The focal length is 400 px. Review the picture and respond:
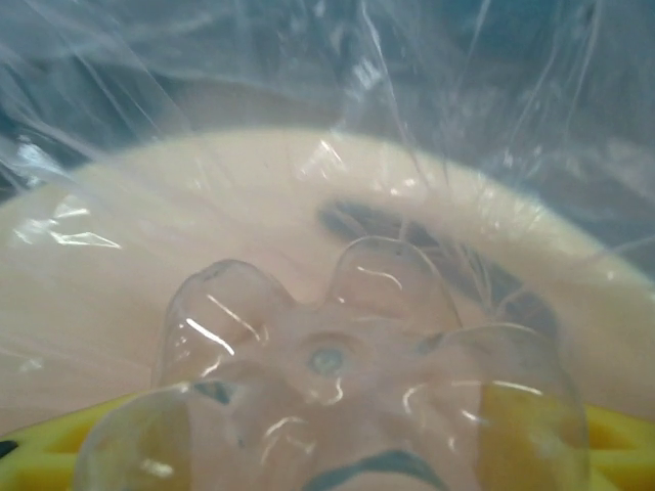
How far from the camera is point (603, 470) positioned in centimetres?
5.6

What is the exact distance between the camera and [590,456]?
0.06m
